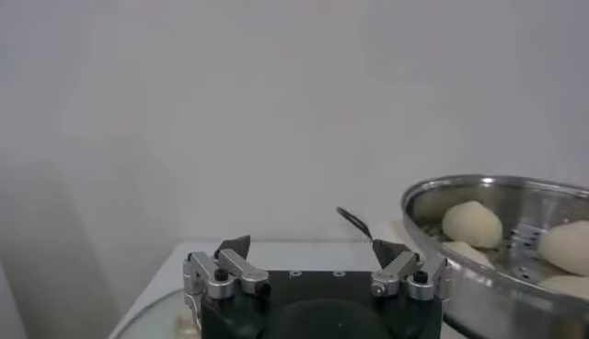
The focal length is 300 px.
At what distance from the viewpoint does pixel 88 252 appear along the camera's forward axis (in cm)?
68.4

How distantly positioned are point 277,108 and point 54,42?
426mm

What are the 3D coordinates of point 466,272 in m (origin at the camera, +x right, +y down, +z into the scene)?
(0.144, 0.085, 0.254)

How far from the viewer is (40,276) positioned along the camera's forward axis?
70.7 cm

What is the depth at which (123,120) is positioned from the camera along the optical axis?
59.4 cm

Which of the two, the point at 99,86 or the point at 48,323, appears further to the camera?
the point at 48,323

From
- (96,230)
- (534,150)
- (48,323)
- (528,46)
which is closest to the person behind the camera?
(528,46)

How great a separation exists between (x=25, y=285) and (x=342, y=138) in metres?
0.817

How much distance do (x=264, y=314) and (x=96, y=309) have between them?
0.810 metres

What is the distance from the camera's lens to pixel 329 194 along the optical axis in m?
0.627

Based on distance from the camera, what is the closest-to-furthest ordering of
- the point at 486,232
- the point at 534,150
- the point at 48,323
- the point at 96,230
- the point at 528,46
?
the point at 486,232, the point at 528,46, the point at 534,150, the point at 96,230, the point at 48,323

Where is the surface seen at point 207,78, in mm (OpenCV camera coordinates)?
(-166, -172, 566)

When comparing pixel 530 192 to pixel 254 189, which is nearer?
pixel 530 192

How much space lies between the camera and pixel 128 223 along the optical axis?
0.661 metres

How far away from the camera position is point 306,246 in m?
0.643

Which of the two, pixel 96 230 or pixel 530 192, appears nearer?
pixel 530 192

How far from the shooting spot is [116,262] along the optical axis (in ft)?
2.263

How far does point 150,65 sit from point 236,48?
167 millimetres

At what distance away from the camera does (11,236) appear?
67.5cm

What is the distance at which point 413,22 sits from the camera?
52.9 cm

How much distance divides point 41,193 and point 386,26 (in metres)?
0.778

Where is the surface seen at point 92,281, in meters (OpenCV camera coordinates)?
(-0.480, 0.260, 0.707)

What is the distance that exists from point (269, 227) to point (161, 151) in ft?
0.888
